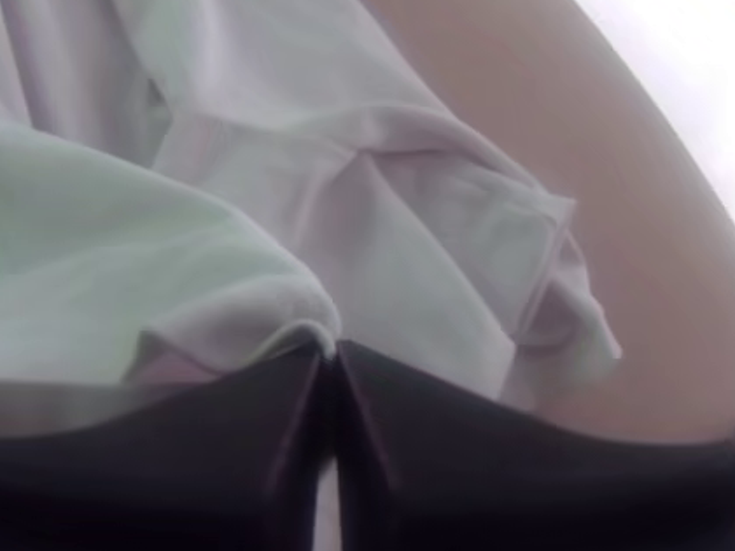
Q1. Looking at this photo, what's the depth of pixel x=16, y=223?
A1. 20.5 centimeters.

Q2. What's the range from the camera to pixel x=298, y=2?
A2. 32.5 centimeters.

Q3. distance camera pixel x=249, y=422
A3. 6.4 centimeters.

Q4. Find the depth of pixel x=394, y=177.
A4. 29.2 centimeters.

Q5. Depth comparison between pixel x=560, y=310 and pixel x=595, y=174: which is farther?
A5. Pixel x=595, y=174.

Q6. does the camera sit more than 63 centimeters from pixel x=147, y=147
A6. No.

